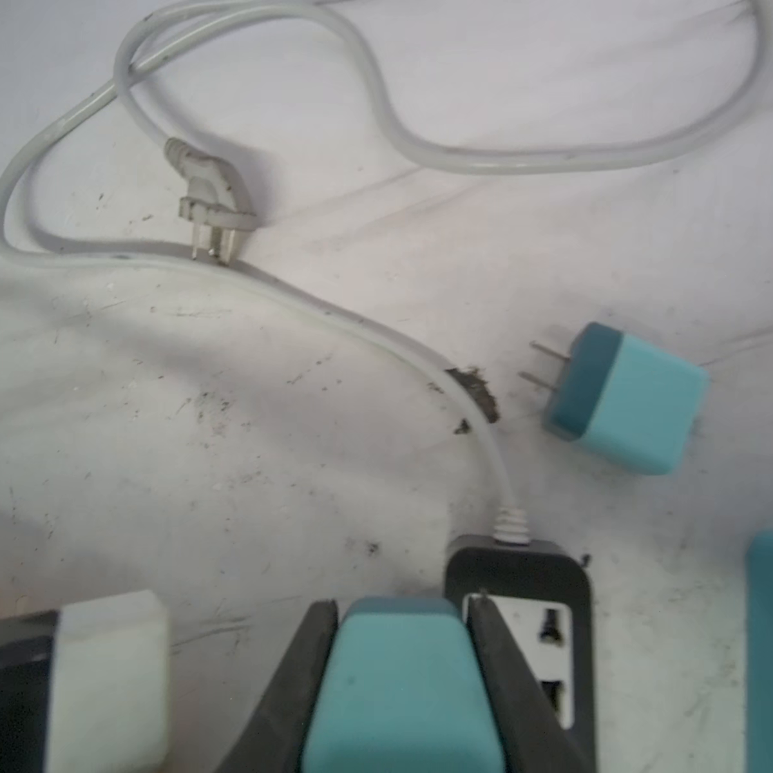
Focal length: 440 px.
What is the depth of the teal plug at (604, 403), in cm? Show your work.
Physical size: about 4.2 cm
Edge pixels: (584, 447), (635, 338)
Size in the image = sqrt((635 - 584)^2 + (447 - 338)^2) = 120 px
Distance = focal length * physical size / size in the image = 440 * 4.2 / 120 = 15.4 cm
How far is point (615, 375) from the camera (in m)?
0.16
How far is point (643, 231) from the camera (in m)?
0.20
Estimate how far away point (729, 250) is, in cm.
18.8
